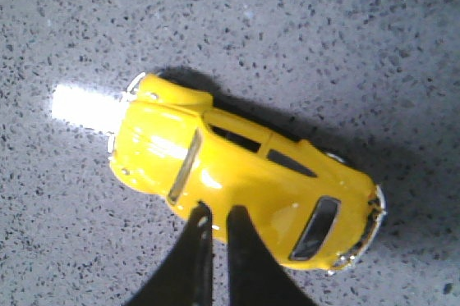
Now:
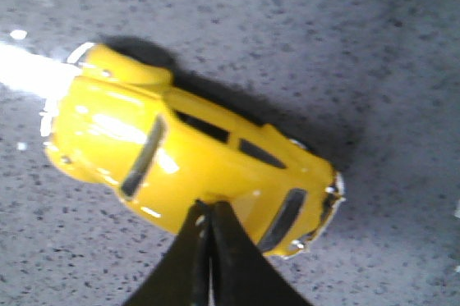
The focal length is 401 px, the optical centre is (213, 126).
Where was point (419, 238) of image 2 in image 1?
out of view
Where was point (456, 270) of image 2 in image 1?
out of view
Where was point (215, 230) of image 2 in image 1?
on the gripper
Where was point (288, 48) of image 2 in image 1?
[411, 105]
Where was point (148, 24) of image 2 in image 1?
[273, 88]
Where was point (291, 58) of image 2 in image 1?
[414, 114]
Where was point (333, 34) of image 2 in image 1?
[459, 89]
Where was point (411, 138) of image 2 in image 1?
out of view
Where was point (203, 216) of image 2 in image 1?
on the gripper
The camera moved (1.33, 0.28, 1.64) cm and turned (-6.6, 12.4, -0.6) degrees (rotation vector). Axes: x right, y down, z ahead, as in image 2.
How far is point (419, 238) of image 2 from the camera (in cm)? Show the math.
Match in image 1: out of view, so can't triangulate
Depth ~ 17.1 cm
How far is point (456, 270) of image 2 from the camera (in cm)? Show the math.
Match in image 1: out of view, so can't triangulate
Depth ~ 17.4 cm
